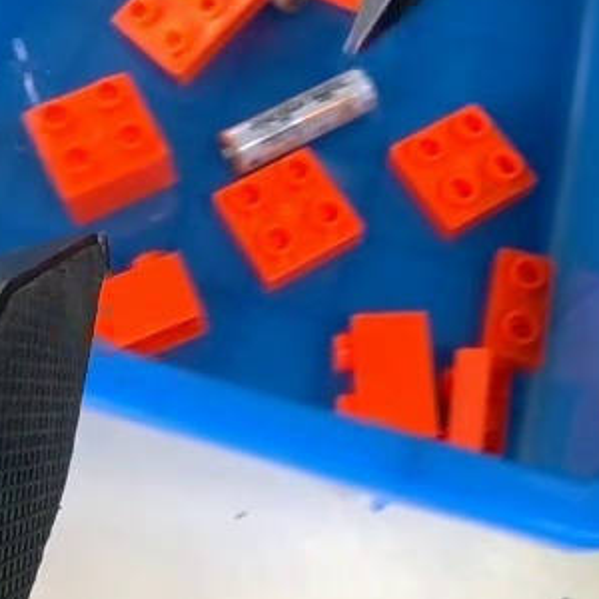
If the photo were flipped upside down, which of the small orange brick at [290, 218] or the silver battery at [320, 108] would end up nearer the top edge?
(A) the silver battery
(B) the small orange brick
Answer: B
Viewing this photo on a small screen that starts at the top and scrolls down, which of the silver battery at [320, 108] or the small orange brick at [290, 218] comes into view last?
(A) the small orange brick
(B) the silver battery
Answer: A
